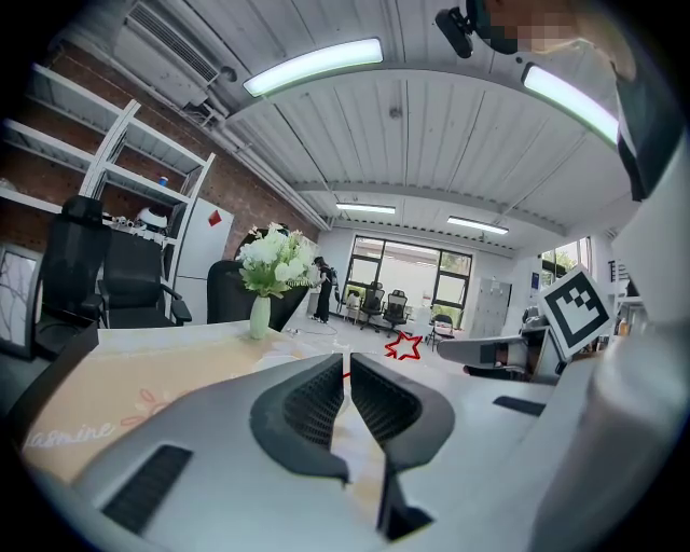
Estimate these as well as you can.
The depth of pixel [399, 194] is two hundred fifty-four centimetres.
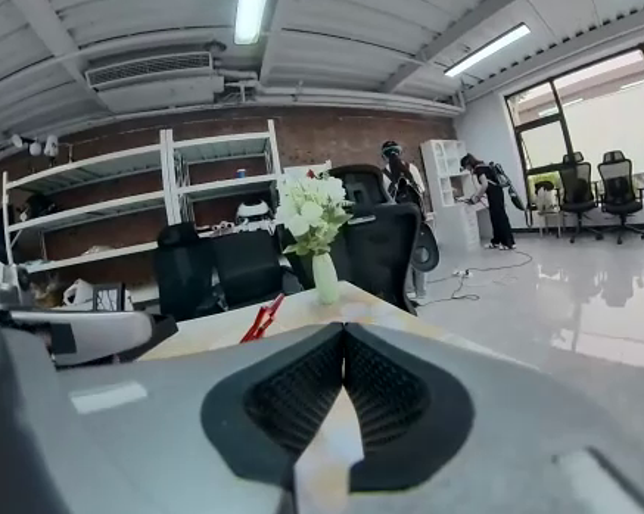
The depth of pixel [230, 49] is one hundred sixty-two centimetres.
